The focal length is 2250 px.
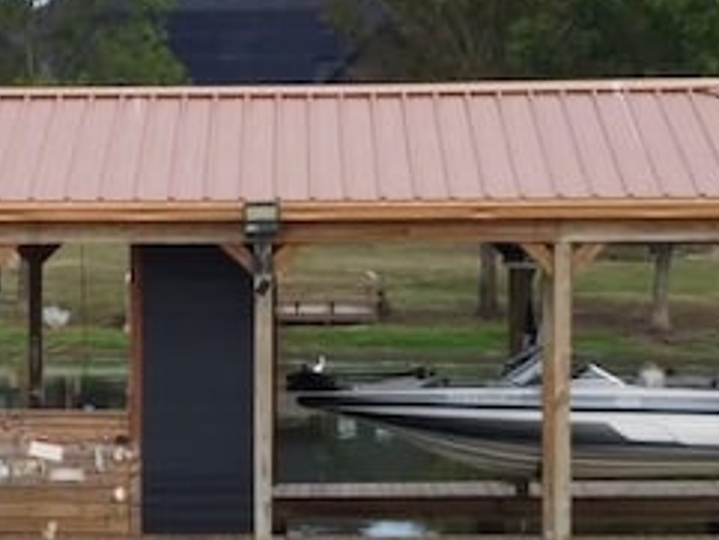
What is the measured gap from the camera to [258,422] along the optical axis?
14866mm

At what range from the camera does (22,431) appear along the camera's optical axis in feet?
49.0

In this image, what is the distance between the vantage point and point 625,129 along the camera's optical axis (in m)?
16.0

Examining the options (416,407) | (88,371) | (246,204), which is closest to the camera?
(246,204)

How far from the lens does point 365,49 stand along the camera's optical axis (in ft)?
159

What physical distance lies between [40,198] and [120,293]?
80.0 ft

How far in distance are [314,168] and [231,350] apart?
1.35 m

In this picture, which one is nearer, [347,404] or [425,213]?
[425,213]

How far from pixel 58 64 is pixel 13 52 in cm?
106

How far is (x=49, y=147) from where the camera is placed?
15619mm

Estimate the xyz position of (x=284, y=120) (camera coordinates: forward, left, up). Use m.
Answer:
(16.38, 0.54, 1.08)

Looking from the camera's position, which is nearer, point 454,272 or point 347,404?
point 347,404

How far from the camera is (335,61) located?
67737 millimetres

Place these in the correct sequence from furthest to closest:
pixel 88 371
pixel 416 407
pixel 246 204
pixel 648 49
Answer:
pixel 648 49 > pixel 88 371 > pixel 416 407 > pixel 246 204

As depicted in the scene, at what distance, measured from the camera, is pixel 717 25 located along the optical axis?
37.1m

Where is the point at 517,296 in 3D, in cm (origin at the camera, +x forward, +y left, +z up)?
(1952, -135, -23)

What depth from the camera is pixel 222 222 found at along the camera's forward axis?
47.1ft

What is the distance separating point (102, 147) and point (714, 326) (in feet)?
69.2

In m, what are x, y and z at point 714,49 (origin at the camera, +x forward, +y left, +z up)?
(37.26, -5.71, 3.57)

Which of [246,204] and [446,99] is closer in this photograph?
[246,204]

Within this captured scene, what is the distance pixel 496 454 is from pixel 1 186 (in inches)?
172

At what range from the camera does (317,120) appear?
16408 mm

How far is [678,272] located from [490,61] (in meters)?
5.00
